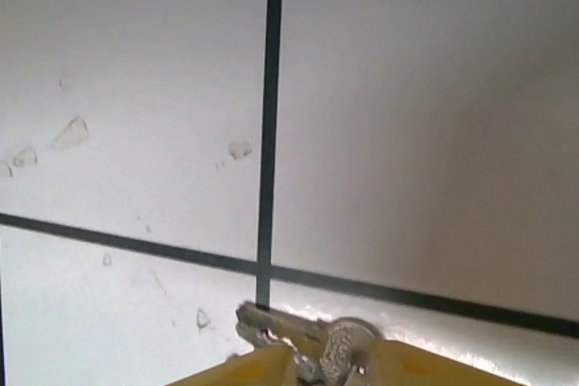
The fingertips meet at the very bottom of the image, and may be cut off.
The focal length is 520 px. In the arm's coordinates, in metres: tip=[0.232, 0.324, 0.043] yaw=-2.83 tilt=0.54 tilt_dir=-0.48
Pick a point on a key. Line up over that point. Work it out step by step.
Key: at (327, 356)
Where the gripper would land: (382, 314)
Error right in the image ≈ -0.013 m
Error up in the image ≈ -0.012 m
Image right, in the arm's axes = (cos(yaw), sin(yaw)) = (cos(-2.83), sin(-2.83)) = (-0.952, -0.307)
Image up, in the arm's axes = (-sin(yaw), cos(yaw)) = (0.307, -0.952)
Move = error right × image right + error up × image up = -0.013 × (-0.952, -0.307) + (-0.012) × (0.307, -0.952) = (0.009, 0.015) m
Goal = tip + move = (0.232, 0.324) + (0.009, 0.015) = (0.241, 0.339) m
Length of the move = √(0.009² + 0.015²) = 0.017 m
Lined up before moving (within 0.02 m)? 0.017 < 0.02, so yes
